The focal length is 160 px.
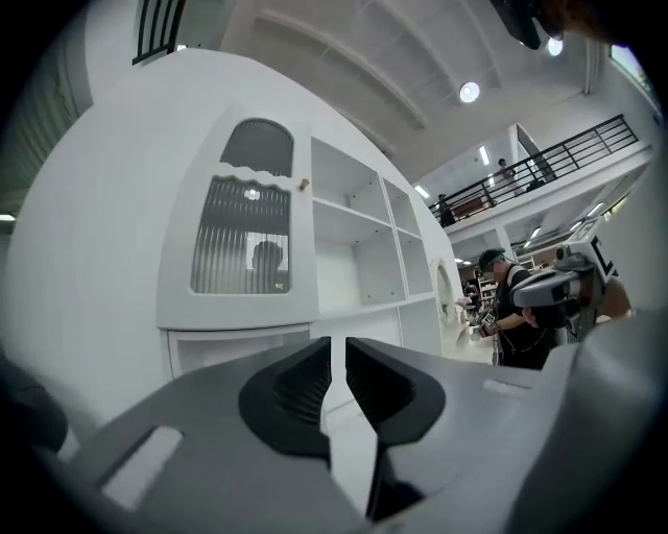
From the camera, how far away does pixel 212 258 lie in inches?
9.17

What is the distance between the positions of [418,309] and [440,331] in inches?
6.55

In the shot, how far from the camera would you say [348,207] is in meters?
0.843

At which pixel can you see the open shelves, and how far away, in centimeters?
[359, 257], 76.1 centimeters

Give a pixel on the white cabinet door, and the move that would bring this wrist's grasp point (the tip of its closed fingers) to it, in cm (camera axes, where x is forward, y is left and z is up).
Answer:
[241, 241], offset (15.9, 18.5, 9.9)

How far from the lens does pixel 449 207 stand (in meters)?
3.637

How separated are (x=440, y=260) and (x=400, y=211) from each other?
91.0cm

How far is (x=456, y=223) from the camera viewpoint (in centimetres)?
333.8

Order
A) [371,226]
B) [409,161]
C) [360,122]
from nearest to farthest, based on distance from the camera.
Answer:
[371,226], [360,122], [409,161]

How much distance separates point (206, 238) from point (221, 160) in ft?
0.625

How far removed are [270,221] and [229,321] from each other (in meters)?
0.209

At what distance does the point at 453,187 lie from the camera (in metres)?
4.542

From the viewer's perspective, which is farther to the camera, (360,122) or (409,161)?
(409,161)

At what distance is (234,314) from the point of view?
23.0cm

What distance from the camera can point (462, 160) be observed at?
3.636 m

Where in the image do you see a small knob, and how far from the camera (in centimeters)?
[304,186], 36.2 centimeters

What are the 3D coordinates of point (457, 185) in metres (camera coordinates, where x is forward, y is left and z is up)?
(4.444, -4.364, 2.887)

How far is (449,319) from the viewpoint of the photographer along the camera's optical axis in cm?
140.3

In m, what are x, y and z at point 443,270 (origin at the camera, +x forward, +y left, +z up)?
(1.459, -1.120, -0.053)

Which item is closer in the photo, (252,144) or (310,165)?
(252,144)
